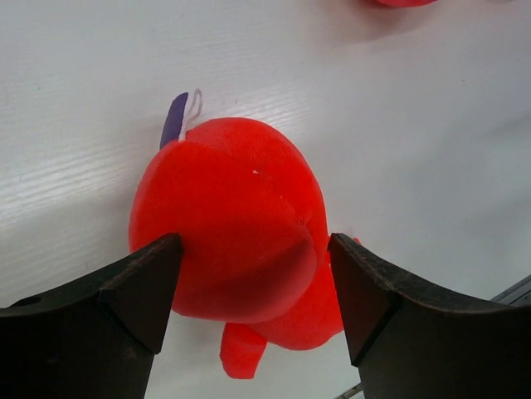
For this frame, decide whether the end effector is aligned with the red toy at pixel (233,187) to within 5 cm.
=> Yep
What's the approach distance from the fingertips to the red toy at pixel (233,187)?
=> 1.1 cm
